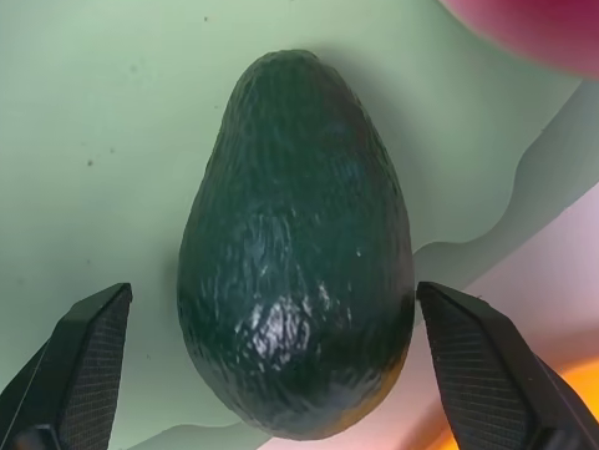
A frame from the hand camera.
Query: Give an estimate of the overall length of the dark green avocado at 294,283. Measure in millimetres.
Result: 92 millimetres
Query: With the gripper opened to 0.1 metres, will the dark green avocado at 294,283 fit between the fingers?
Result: Yes
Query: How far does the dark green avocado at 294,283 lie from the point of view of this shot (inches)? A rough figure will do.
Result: 4 inches
